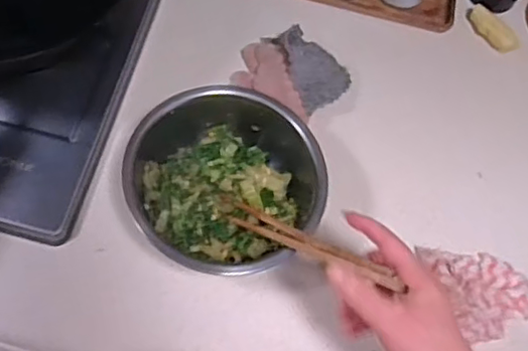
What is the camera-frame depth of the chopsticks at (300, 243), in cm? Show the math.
Edge pixels: (219, 203), (405, 290)
Actual size parallel to the image plane: about 17.2 cm
Size in the image = sqrt((405 - 219)^2 + (290 - 203)^2) = 205 px
Focal length: about 610 px
Depth = focal length * actual size / size in the image = 610 * 17.2 / 205 = 51.2 cm
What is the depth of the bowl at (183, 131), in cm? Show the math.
Edge pixels: (121, 180), (328, 180)
Actual size parallel to the image plane: about 20.1 cm
Size in the image = 328 - 121 = 207 px
Depth = focal length * actual size / size in the image = 610 * 20.1 / 207 = 59.2 cm
